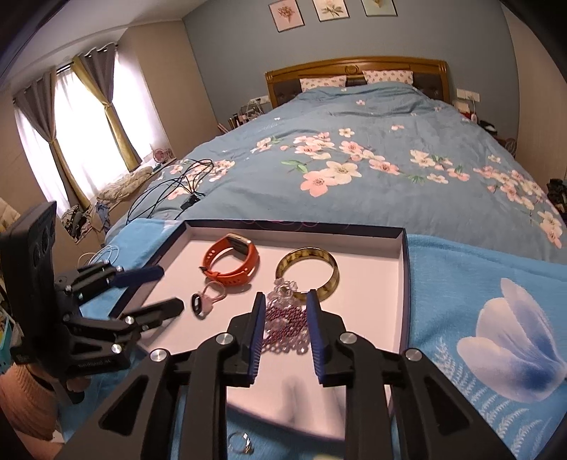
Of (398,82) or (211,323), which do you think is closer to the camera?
(211,323)

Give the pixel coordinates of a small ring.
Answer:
[240,444]

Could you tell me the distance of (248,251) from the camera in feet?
0.765

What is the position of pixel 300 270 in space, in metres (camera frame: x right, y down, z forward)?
(0.016, 0.026, 0.222)

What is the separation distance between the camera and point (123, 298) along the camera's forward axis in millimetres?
213

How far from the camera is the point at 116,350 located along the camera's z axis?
97 millimetres

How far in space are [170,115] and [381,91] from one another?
2.156 metres

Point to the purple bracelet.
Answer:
[285,322]

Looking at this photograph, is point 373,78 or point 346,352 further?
point 373,78

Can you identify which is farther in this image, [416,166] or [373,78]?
[373,78]

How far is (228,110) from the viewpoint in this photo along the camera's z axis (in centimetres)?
233.4

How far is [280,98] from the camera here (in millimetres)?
1890

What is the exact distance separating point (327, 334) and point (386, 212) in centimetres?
33.5

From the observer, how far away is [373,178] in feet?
1.444

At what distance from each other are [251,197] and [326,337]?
440mm

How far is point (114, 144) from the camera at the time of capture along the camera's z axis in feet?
5.555

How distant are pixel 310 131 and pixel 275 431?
0.825 meters

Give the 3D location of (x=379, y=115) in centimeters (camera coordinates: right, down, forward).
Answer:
(52.2, -71.6, 96.8)

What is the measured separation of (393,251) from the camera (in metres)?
0.202

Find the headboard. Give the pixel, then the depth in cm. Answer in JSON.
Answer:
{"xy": [354, 76], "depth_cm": 142.5}
